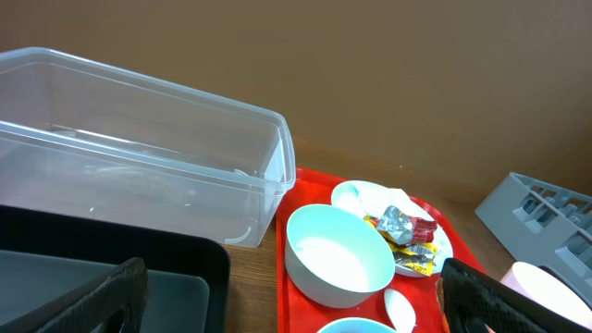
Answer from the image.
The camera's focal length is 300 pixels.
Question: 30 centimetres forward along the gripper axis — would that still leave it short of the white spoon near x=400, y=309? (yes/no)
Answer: No.

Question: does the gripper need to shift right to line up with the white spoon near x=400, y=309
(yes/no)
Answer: Yes.

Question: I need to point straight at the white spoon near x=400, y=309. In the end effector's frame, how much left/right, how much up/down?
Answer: 10.9 centimetres to the right, 19.8 centimetres down.

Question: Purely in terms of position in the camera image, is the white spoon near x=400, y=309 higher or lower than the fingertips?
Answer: Lower.

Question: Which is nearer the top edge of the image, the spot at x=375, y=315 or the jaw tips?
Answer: The jaw tips.

